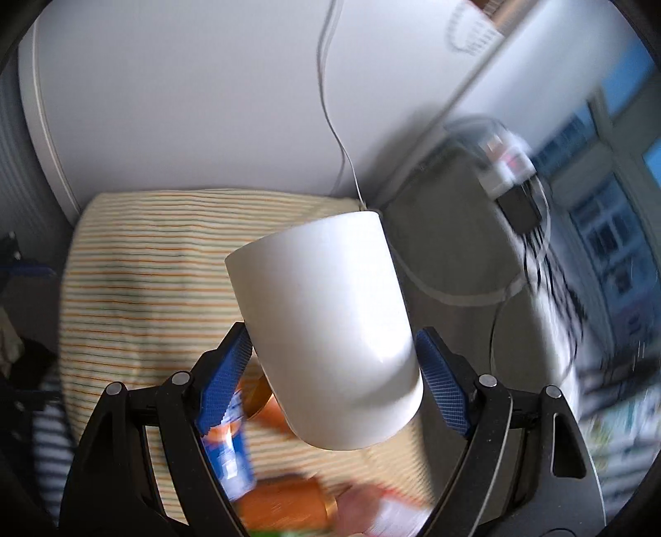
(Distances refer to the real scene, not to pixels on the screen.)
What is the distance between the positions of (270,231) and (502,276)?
0.305 m

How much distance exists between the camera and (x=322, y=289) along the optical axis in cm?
7.9

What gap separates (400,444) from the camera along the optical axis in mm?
265

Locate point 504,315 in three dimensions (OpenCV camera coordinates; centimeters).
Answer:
(20.3, 6.4, 24.5)

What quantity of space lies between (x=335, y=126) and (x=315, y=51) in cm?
12.6

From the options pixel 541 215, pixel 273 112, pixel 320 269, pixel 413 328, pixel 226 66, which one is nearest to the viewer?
pixel 320 269

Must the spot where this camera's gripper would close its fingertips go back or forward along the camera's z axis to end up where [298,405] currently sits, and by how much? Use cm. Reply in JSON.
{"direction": "back", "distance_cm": 4.3}

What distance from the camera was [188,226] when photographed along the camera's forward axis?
0.293m

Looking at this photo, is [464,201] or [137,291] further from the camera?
[464,201]

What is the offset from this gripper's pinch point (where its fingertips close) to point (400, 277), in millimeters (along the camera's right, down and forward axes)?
(111, -10, 277)

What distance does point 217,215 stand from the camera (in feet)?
1.041

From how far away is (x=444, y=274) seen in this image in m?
0.330

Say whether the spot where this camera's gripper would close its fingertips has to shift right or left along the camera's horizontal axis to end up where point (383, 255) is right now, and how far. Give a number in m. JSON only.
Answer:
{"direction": "right", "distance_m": 0.019}

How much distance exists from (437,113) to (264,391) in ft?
1.461

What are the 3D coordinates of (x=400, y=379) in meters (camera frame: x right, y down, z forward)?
(0.026, 0.045, 0.086)

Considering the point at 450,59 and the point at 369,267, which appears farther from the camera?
the point at 450,59

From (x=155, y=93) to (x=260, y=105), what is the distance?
142 mm

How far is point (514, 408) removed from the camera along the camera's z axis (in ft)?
0.181

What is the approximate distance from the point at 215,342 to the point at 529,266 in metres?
0.366

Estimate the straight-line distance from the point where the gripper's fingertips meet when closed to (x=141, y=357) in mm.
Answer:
223

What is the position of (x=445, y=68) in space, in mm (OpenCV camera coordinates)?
(158, -269, 252)

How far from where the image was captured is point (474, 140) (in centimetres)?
34.8

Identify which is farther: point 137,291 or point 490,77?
point 490,77

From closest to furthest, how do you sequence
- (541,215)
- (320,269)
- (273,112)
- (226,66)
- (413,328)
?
(320,269)
(226,66)
(541,215)
(273,112)
(413,328)

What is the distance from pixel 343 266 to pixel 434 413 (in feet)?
1.156

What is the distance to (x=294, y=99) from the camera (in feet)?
0.913

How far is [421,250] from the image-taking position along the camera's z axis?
37.1 centimetres
